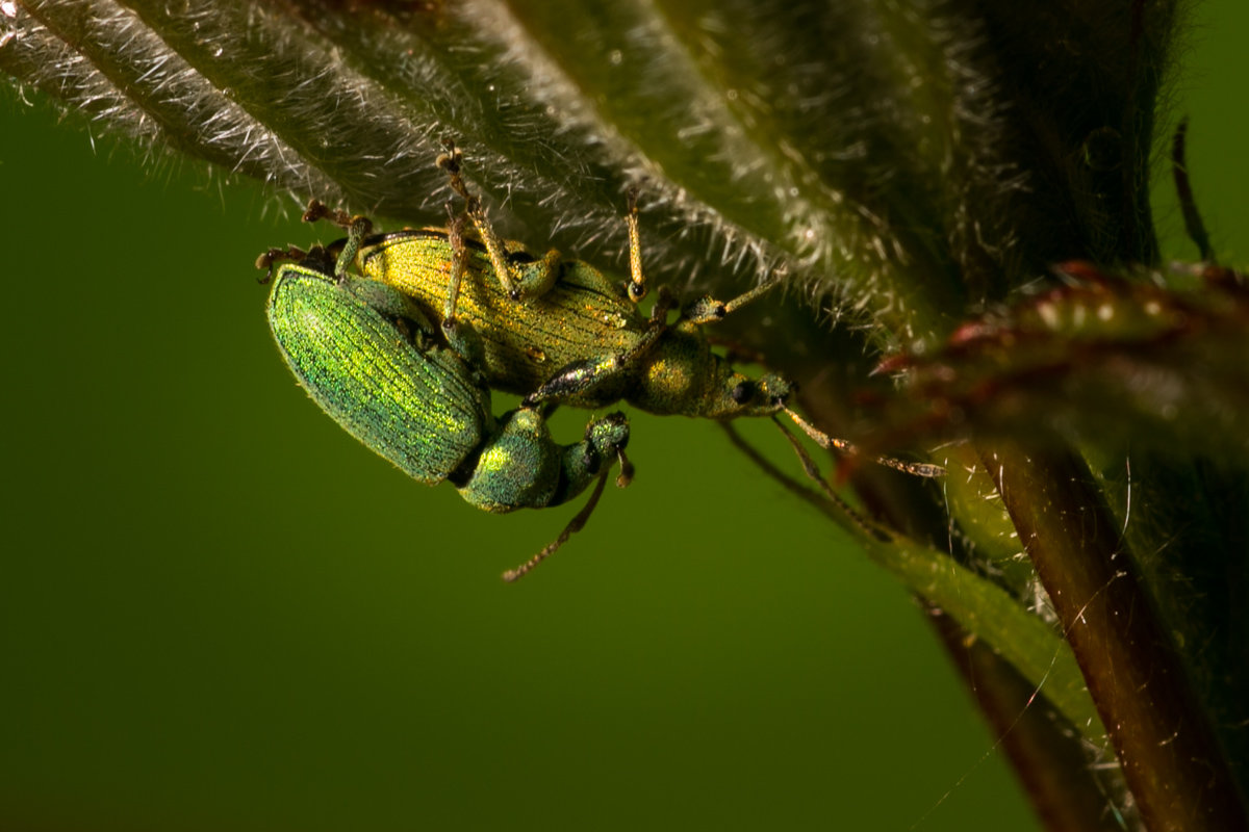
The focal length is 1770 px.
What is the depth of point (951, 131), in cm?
2.2
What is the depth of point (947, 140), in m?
0.022
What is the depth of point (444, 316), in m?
0.029
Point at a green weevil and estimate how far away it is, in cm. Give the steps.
Position in the image: (568, 322)
Edge pixels: (304, 217), (943, 471)
Apparent size = √((943 − 304)² + (471 − 217)²) = 688 px
True size ≈ 1.1 cm
Depth = focal length × true size ÷ apparent size = 1770 × 1.1 ÷ 688 = 2.8 cm
